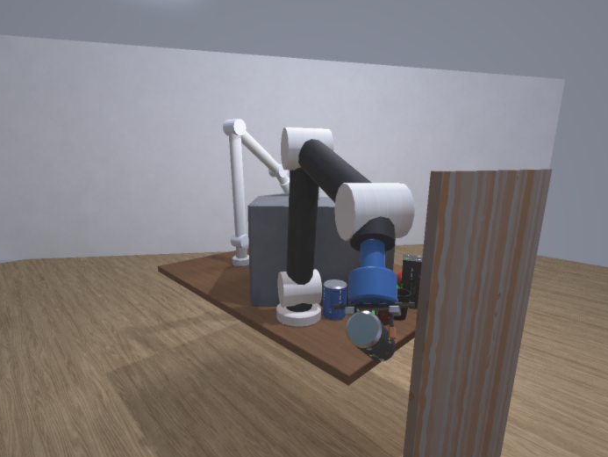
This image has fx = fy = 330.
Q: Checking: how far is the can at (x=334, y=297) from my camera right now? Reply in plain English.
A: The camera is 999 millimetres from the can at (x=334, y=297).
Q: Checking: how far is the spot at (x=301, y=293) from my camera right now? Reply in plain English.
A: The camera is 969 millimetres from the spot at (x=301, y=293).
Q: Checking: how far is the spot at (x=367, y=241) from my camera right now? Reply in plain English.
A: The camera is 586 millimetres from the spot at (x=367, y=241).
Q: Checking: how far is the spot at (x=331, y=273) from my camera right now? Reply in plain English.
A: The camera is 1093 millimetres from the spot at (x=331, y=273).
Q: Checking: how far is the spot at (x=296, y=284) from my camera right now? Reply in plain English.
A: The camera is 970 millimetres from the spot at (x=296, y=284).
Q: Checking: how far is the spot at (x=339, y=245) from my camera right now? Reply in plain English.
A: The camera is 1075 millimetres from the spot at (x=339, y=245).
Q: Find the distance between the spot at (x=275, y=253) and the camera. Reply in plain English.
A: Approximately 1075 millimetres.
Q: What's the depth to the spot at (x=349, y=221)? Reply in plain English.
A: 598 millimetres.
